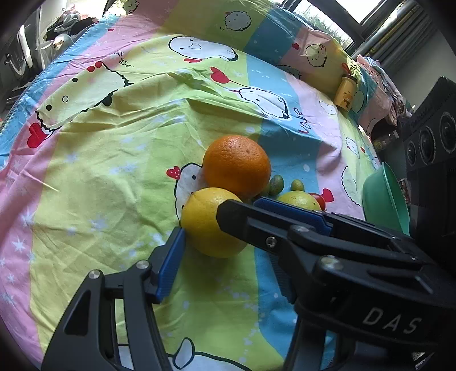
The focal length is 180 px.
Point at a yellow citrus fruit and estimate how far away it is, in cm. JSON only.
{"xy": [205, 228], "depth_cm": 11.1}
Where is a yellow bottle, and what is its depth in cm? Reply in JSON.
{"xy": [345, 93], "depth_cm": 43.1}
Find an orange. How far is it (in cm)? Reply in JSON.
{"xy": [236, 165], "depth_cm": 13.6}
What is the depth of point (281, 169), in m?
0.22
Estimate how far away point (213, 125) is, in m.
0.19
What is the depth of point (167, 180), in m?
0.13
